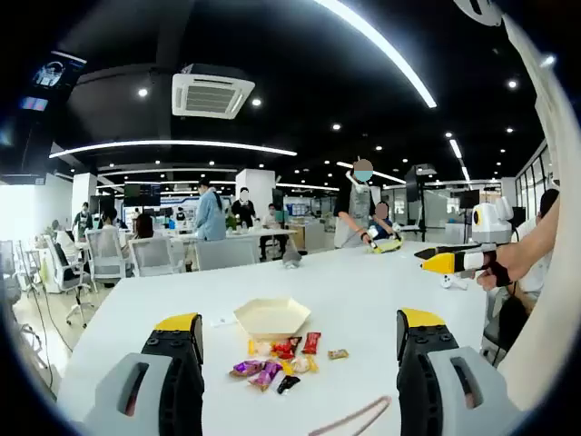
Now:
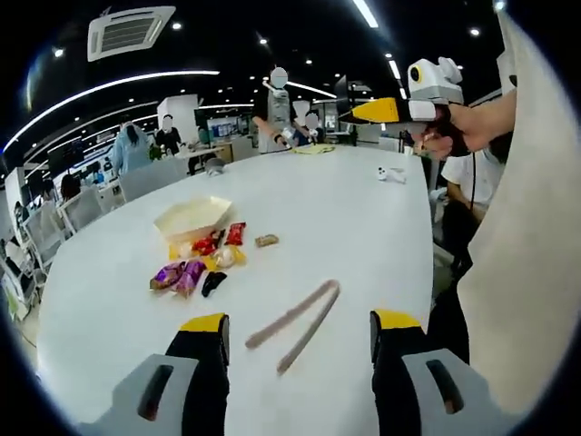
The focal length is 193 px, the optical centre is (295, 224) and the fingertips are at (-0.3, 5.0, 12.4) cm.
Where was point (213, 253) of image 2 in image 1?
[291, 360]
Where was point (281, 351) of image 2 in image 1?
out of view
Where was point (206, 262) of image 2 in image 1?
[284, 365]
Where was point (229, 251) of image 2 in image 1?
[305, 360]
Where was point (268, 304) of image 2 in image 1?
[331, 409]
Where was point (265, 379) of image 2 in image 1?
out of view
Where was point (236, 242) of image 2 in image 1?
[311, 351]
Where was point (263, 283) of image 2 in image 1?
[330, 392]
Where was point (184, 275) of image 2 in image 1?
[263, 373]
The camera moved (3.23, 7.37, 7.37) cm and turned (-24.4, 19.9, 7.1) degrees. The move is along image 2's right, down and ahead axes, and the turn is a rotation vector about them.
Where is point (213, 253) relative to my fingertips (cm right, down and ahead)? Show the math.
Same point in image 1: (291, 360)
Lens distortion: too large to triangulate
Depth: about 30.4 cm
Right of the camera: about -13.9 cm
Down from the camera: about 4.9 cm
Offset = (right, down, depth) - fingertips = (-13.9, 4.9, 30.4) - (-0.3, 5.0, 12.4) = (-13.6, -0.1, 18.0) cm
Between the fingers? no
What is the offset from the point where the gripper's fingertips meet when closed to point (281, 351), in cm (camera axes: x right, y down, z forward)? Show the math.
Same point in image 1: out of view, so can't triangulate
Depth: about 17.3 cm
Right of the camera: about -1.5 cm
Down from the camera: about 13.5 cm
Offset = (right, down, depth) - fingertips = (-1.5, 13.5, 17.3) - (-0.3, 5.0, 12.4) = (-1.2, 8.5, 4.9) cm
Between the fingers? no
